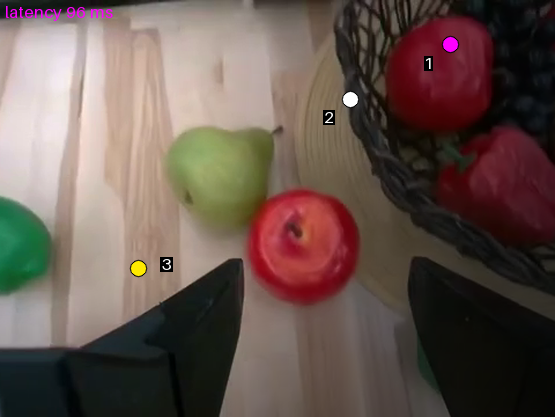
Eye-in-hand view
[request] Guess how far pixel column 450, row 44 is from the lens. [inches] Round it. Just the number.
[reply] 10
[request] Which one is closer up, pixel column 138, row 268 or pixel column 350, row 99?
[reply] pixel column 350, row 99
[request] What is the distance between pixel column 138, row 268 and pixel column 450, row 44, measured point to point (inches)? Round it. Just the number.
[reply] 11
